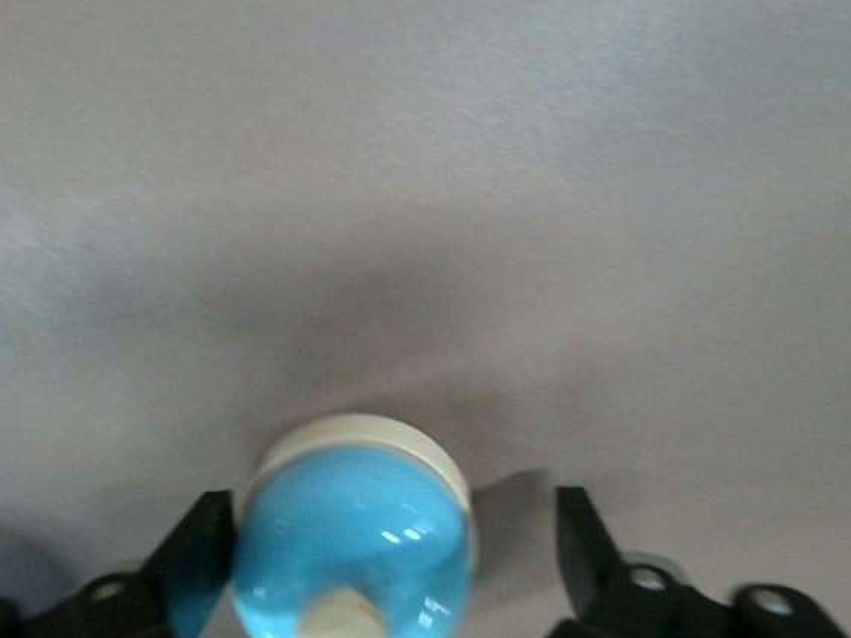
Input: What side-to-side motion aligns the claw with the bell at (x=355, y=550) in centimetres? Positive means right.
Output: -0.7
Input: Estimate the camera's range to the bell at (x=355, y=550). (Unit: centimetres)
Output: 12.8
